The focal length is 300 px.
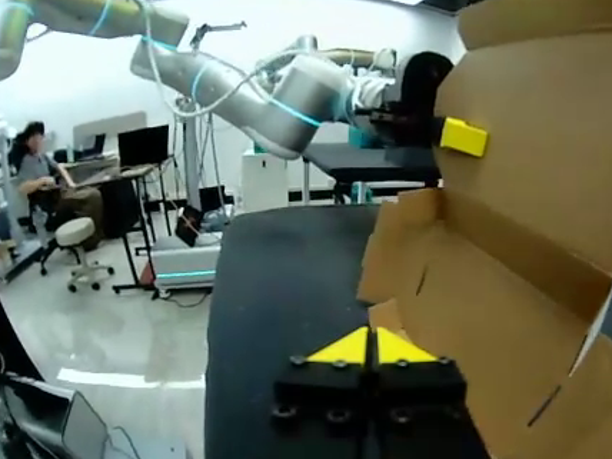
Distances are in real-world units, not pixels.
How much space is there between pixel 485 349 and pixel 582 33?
254 millimetres

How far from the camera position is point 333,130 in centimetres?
305.2

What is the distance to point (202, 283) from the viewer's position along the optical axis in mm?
1655

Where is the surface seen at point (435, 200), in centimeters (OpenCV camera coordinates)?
(13.0, -2.9, 28.1)

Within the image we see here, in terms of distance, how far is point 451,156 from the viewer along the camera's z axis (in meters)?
0.25

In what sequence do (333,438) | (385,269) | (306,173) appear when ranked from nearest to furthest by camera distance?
1. (333,438)
2. (385,269)
3. (306,173)

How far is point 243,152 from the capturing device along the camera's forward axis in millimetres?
2974

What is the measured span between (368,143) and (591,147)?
2206mm

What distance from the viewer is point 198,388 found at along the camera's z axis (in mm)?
1060

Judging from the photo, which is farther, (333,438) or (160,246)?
(160,246)

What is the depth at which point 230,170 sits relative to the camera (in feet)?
9.96

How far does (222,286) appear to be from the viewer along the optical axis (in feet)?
1.47

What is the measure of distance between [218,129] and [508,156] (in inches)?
118.94

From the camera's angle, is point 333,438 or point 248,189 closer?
point 333,438

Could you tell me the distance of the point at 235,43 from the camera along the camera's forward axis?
8.763ft

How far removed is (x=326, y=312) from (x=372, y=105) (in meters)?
0.28

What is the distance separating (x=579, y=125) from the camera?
11.3 cm

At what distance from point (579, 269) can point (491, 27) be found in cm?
20.8

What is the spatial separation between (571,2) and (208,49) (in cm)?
332.8

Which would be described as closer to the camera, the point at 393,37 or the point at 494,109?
the point at 494,109

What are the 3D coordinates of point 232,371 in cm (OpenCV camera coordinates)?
(-8.5, 15.0, 29.1)

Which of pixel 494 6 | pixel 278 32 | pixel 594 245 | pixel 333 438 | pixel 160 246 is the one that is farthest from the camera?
pixel 278 32

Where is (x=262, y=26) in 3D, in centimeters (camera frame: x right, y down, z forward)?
(-57.7, -212.0, 264.6)
